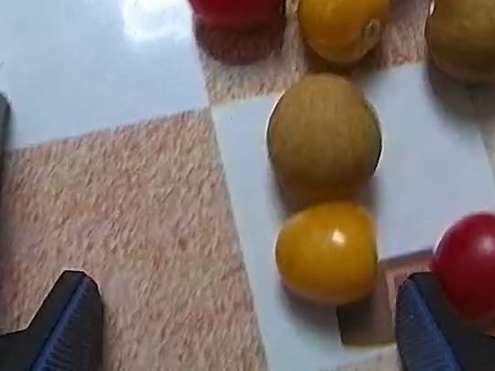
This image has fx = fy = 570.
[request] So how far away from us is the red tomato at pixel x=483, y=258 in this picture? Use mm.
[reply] about 109 mm
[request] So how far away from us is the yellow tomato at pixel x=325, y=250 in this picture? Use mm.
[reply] about 109 mm
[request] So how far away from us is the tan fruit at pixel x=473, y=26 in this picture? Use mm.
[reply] about 118 mm
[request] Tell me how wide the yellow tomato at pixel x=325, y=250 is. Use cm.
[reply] about 2.0 cm
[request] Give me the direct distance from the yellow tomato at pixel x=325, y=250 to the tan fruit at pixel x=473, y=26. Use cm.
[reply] about 5.9 cm
